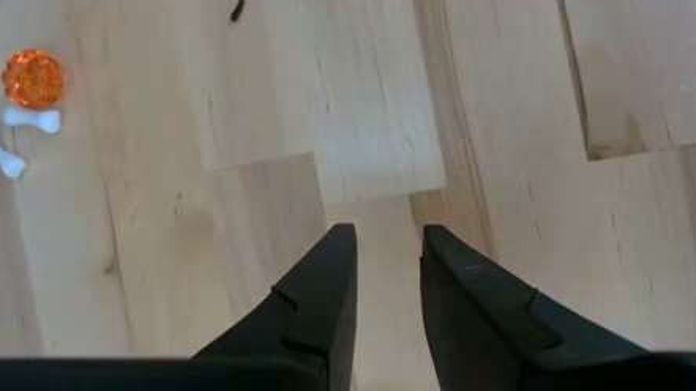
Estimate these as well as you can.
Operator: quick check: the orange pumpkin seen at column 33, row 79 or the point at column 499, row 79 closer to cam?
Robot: the point at column 499, row 79
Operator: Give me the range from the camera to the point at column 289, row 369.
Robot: Depth: 37 mm.
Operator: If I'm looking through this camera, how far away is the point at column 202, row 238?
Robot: Maybe 194 mm.
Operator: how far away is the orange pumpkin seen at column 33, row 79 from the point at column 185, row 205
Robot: Roughly 80 mm in a straight line.
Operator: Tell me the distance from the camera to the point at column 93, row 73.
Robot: It's 199 mm away.
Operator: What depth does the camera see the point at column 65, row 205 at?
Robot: The depth is 208 mm.
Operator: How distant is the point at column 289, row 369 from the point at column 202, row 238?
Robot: roughly 164 mm
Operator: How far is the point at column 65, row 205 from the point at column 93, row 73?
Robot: Around 55 mm, point to point.
